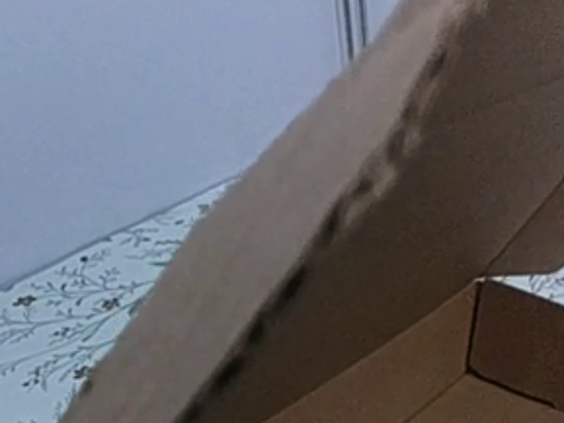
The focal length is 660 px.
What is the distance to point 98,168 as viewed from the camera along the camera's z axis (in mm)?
590

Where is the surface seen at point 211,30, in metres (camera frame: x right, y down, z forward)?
(-0.069, -0.189, 0.676)

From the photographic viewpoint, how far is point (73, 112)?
1.826 ft

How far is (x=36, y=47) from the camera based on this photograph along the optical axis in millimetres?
515

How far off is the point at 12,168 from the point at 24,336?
0.149 meters

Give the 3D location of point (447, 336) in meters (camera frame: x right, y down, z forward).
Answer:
(0.093, 0.067, 0.359)

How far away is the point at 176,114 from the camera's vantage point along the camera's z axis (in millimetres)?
657

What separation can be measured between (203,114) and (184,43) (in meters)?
0.079

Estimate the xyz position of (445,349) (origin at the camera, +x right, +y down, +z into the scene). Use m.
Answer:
(0.093, 0.075, 0.362)

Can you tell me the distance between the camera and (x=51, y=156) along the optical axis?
54.6 cm

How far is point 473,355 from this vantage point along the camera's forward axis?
379 millimetres

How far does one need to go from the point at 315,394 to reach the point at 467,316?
0.124 meters

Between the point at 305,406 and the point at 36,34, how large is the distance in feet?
1.273

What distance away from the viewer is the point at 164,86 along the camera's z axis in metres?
0.638

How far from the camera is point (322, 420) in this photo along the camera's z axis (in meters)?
0.296

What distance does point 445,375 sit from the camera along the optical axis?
0.367 meters

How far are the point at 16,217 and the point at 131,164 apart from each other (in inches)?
5.19

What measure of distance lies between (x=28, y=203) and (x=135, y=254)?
4.10 inches
